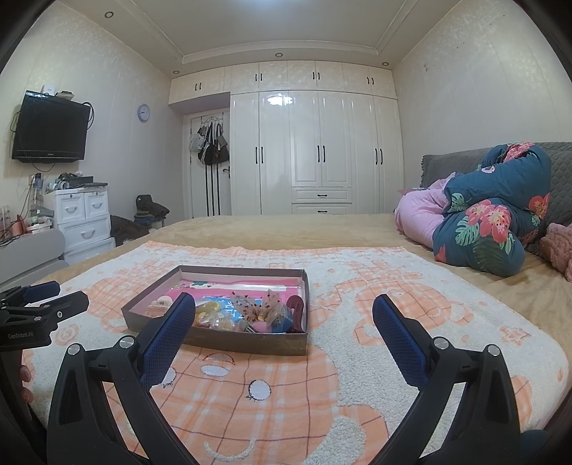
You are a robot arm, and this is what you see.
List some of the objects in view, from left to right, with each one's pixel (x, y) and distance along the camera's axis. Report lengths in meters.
1. gray cardboard box: [133, 312]; 0.268 m
2. round wall clock: [143, 111]; 2.006 m
3. black bag: [206, 155]; 3.142 m
4. black bag: [222, 155]; 3.131 m
5. white wardrobe: [292, 151]; 2.669 m
6. white plastic drawer unit: [299, 195]; 2.771 m
7. white plastic drawer unit: [324, 209]; 2.788 m

